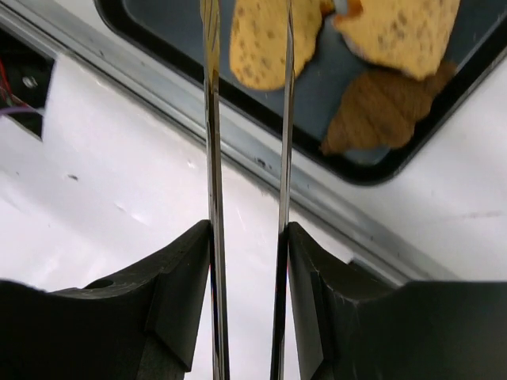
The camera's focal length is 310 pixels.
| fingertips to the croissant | 15.9cm |
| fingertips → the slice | 18.9cm |
